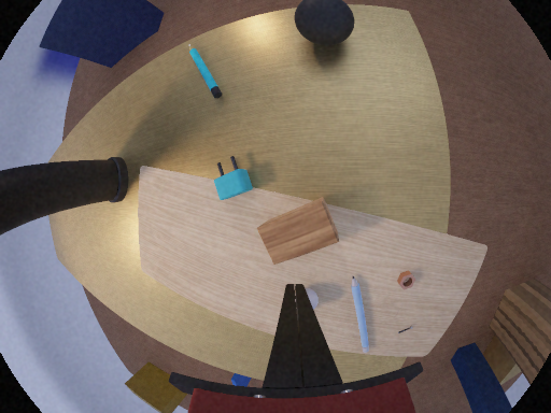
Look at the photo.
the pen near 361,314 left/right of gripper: Right.
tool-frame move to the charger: 2 in to the left / 2 in up / 4 in forward.
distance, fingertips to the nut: 6 in.
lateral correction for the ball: Right.
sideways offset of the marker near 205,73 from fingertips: 4 in to the left.
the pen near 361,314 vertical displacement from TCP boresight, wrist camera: 4 in down.
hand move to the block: 0 in to the right / 0 in up / 2 in forward.
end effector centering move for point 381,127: 4 in to the right / 4 in up.
